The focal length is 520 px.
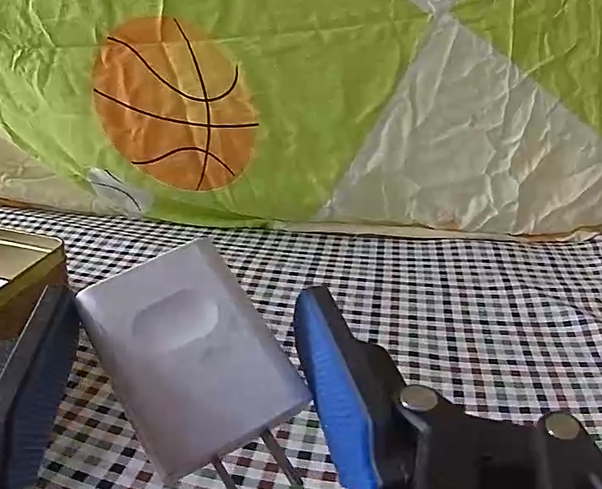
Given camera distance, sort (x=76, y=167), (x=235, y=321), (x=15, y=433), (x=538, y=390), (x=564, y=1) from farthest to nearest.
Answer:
(x=76, y=167) → (x=564, y=1) → (x=538, y=390) → (x=235, y=321) → (x=15, y=433)

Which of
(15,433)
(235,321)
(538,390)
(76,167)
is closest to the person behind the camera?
(15,433)

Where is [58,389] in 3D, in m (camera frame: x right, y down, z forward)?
(-0.048, 0.031, 0.094)

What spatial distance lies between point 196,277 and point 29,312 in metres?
0.234

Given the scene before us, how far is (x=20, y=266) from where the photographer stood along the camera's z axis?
352 millimetres

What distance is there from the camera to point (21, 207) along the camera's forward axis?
51.4 centimetres

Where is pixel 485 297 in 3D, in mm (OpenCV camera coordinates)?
(148, 45, 390)

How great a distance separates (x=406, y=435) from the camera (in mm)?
81

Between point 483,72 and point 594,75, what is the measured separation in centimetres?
12.1

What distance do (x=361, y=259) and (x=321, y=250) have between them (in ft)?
0.134

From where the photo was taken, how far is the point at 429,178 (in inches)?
18.07

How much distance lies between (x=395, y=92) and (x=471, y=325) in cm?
20.5

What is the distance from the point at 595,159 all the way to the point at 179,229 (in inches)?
16.61

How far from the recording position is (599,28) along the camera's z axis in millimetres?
400

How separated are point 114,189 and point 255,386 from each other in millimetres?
426

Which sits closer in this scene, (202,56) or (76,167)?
(202,56)

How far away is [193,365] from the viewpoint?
0.104m

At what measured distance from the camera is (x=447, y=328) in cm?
35.3

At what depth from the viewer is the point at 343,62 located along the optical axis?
420 mm

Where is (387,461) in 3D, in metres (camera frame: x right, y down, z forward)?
(0.015, 0.035, 0.077)

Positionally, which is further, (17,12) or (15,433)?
(17,12)

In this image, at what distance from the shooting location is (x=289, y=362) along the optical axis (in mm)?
110

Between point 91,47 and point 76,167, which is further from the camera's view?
point 76,167
